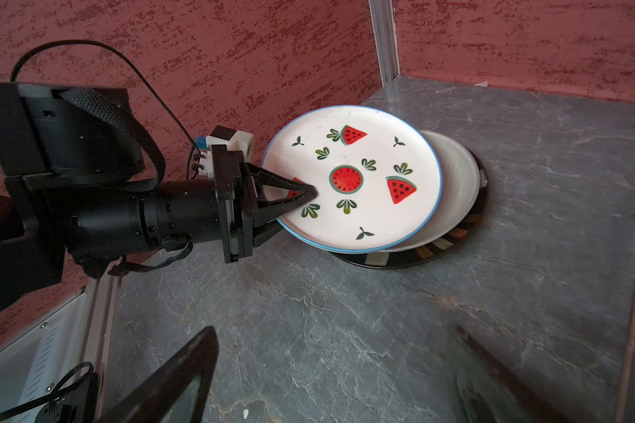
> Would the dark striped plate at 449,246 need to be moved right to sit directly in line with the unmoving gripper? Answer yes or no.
No
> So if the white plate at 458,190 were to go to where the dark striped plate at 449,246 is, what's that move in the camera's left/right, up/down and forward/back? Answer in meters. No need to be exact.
left: 0.03, down: 0.05, back: 0.03
